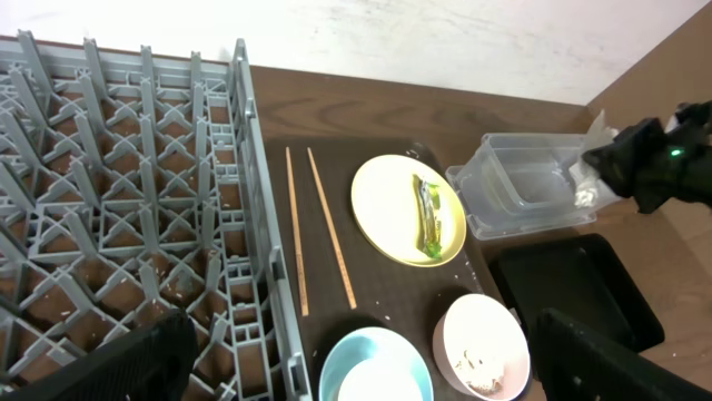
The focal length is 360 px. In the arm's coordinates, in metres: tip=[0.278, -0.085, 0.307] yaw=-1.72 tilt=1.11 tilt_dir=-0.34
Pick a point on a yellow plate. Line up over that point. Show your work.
Yellow plate: pixel (384, 198)
Spot straight below the gripper: below the image
Offset right in the image ≈ 0.158 m
Offset up in the image ≈ 0.287 m
Image right, in the arm's axes = (cos(yaw), sin(yaw)) = (cos(-1.72), sin(-1.72)) = (-0.149, -0.989)
Image up, in the arm's axes = (-sin(yaw), cos(yaw)) = (0.989, -0.149)
Move = offset right × image right + offset up × image up = 0.158 × (-0.149, -0.989) + 0.287 × (0.989, -0.149) = (0.260, -0.199) m
New position = tip + move = (0.278, -0.085) + (0.260, -0.199) = (0.538, -0.284) m
Length of the move = √(0.260² + (-0.199)²) = 0.327 m
Lined up before the move (within 0.02 m)? 0.327 ≥ 0.02, so no
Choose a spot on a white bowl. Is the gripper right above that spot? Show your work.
White bowl: pixel (478, 323)
Spot straight below the gripper: below the image
Offset right in the image ≈ 0.279 m
Offset up in the image ≈ 0.114 m
Image right, in the arm's axes = (cos(yaw), sin(yaw)) = (cos(-1.72), sin(-1.72)) = (-0.149, -0.989)
Image up, in the arm's axes = (-sin(yaw), cos(yaw)) = (0.989, -0.149)
Move = offset right × image right + offset up × image up = 0.279 × (-0.149, -0.989) + 0.114 × (0.989, -0.149) = (0.071, -0.293) m
New position = tip + move = (0.278, -0.085) + (0.071, -0.293) = (0.349, -0.378) m
Length of the move = √(0.071² + (-0.293)²) = 0.301 m
Lined up (within 0.02 m)? 0.301 ≥ 0.02, so no
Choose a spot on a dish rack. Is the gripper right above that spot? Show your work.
Dish rack: pixel (139, 230)
Spot straight below the gripper: below the image
Offset right in the image ≈ -0.130 m
Offset up in the image ≈ 0.166 m
Image right, in the arm's axes = (cos(yaw), sin(yaw)) = (cos(-1.72), sin(-1.72)) = (-0.149, -0.989)
Image up, in the arm's axes = (-sin(yaw), cos(yaw)) = (0.989, -0.149)
Move = offset right × image right + offset up × image up = -0.130 × (-0.149, -0.989) + 0.166 × (0.989, -0.149) = (0.184, 0.104) m
New position = tip + move = (0.278, -0.085) + (0.184, 0.104) = (0.462, 0.019) m
Length of the move = √(0.184² + 0.104²) = 0.211 m
Lined up (within 0.02 m)? 0.211 ≥ 0.02, so no
